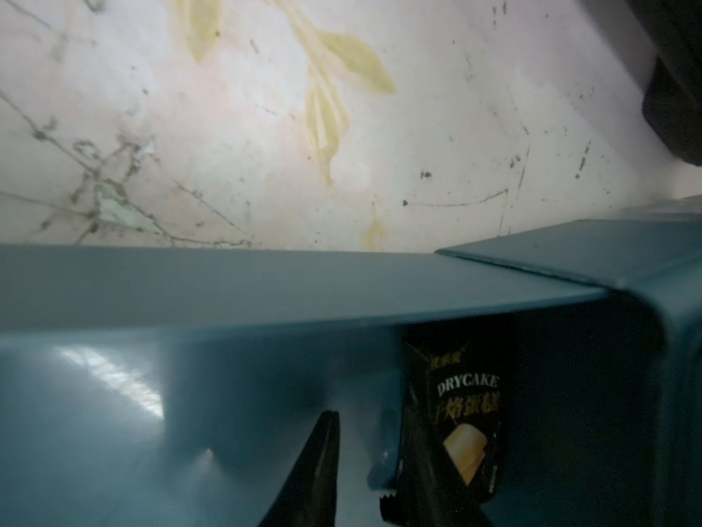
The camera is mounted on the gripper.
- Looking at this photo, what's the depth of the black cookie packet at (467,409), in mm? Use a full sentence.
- The black cookie packet at (467,409) sits 107 mm from the camera.
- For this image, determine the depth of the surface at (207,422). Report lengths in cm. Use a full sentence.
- The surface at (207,422) has a depth from the camera of 9.5 cm.
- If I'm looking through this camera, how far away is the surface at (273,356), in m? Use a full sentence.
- From where the picture was taken, the surface at (273,356) is about 0.099 m away.
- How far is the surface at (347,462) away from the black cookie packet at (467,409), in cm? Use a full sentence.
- The distance from the surface at (347,462) to the black cookie packet at (467,409) is 5.0 cm.
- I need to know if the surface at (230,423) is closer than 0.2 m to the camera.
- Yes
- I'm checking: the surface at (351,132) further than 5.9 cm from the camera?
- Yes
